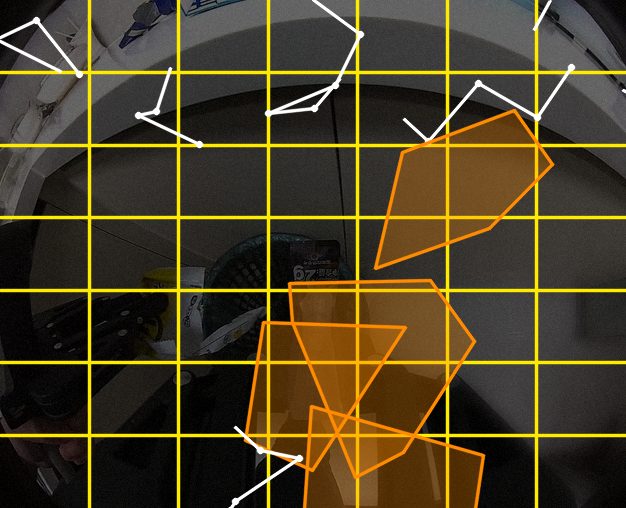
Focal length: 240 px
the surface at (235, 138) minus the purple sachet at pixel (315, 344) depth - 42 millimetres
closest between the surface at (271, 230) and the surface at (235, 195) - the surface at (235, 195)
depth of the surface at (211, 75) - 77 millimetres
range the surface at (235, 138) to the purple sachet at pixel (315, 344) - 144 millimetres
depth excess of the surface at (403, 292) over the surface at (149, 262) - 209 millimetres
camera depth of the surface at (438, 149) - 132 millimetres
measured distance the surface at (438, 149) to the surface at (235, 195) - 201 millimetres
